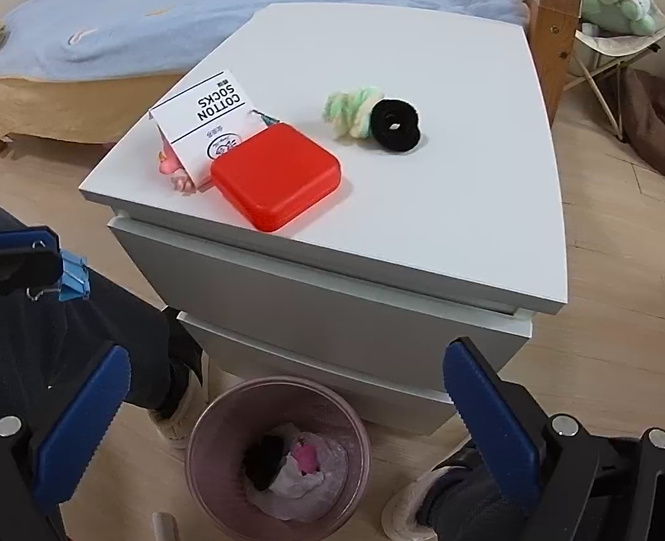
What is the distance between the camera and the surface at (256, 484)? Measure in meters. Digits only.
0.530

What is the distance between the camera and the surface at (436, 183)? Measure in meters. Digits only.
0.234

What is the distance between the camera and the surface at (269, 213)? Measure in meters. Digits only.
0.207

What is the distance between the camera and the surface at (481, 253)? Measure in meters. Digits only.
0.204

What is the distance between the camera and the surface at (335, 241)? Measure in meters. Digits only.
0.215

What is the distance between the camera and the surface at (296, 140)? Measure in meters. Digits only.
0.232

